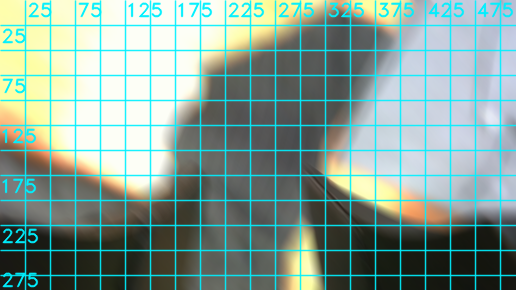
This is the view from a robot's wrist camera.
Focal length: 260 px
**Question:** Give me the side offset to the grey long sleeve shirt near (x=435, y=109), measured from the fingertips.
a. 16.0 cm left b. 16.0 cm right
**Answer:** b

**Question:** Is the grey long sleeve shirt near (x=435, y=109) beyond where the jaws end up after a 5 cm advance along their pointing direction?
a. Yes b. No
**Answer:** a

